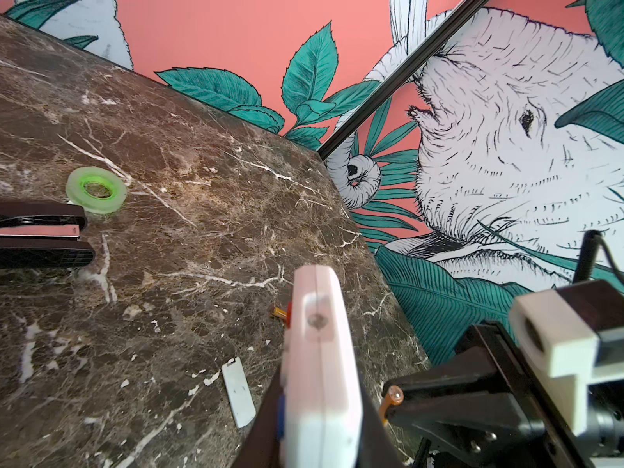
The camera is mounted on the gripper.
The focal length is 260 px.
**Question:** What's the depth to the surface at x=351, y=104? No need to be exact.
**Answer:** 32 inches

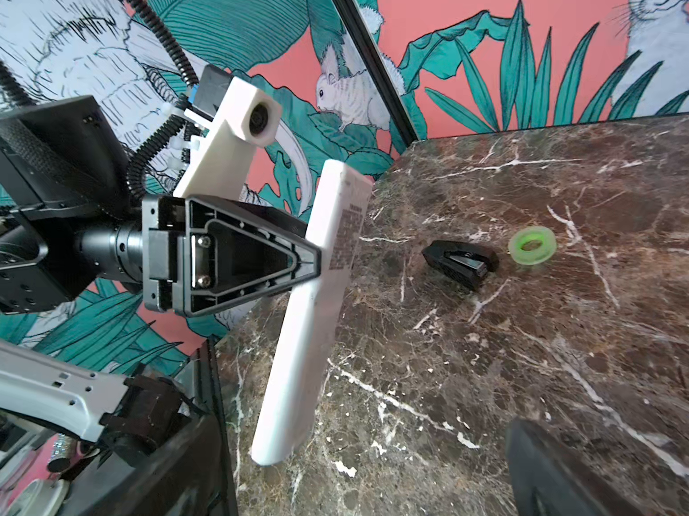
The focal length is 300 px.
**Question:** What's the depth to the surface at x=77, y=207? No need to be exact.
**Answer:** 8 inches

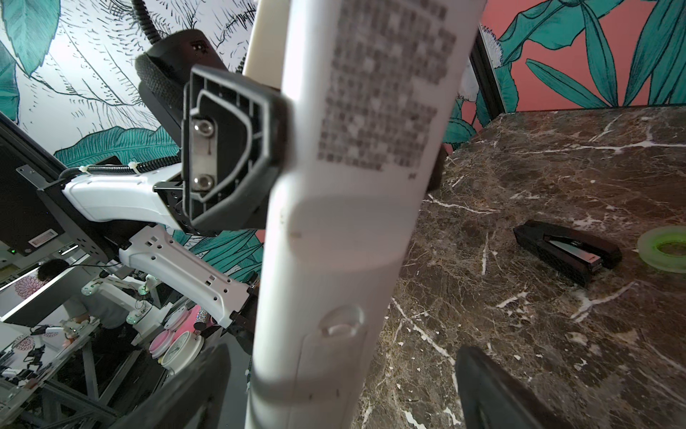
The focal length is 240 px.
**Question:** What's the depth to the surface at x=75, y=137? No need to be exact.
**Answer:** 22 inches

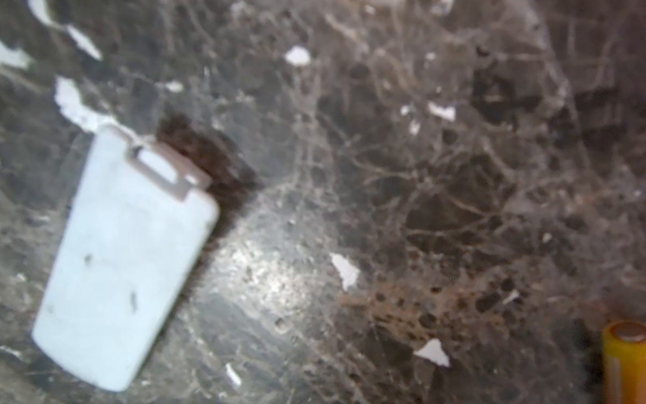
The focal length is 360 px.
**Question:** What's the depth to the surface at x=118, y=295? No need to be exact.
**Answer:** 3 inches

